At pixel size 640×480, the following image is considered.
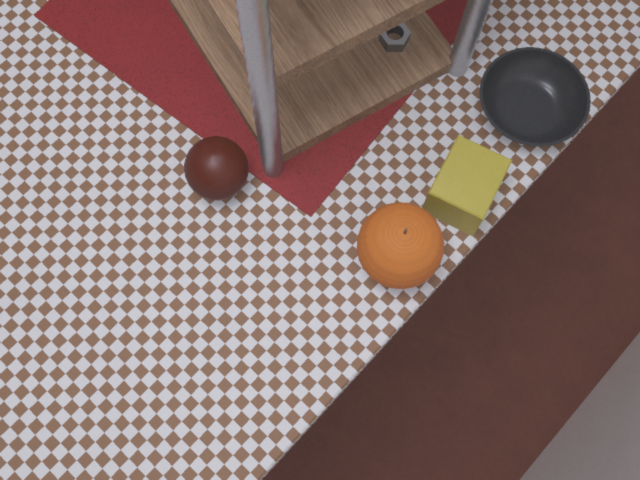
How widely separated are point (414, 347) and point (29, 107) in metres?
0.885

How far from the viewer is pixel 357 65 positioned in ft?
2.334

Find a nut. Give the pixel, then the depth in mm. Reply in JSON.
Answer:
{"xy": [395, 44], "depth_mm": 703}

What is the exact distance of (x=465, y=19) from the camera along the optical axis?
2.119 feet

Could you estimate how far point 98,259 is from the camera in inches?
26.44

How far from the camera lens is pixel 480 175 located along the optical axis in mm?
647

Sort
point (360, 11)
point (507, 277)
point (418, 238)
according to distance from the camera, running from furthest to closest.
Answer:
point (507, 277), point (418, 238), point (360, 11)

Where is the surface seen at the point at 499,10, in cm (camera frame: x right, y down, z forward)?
(17.9, -22.9, 75.4)

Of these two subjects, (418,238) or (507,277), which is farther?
(507,277)

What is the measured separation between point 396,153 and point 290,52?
183 mm

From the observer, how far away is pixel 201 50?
0.722 meters

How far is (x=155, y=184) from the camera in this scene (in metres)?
0.694

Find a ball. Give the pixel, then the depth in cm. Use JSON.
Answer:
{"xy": [216, 168], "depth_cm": 63.8}

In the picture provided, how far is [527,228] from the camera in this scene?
1.478 m

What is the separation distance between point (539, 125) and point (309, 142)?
0.218 meters

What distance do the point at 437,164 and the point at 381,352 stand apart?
2.469 ft

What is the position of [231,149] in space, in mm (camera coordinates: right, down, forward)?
(-76, -78, 647)

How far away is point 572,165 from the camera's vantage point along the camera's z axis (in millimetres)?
1519

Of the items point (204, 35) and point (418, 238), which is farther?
point (204, 35)
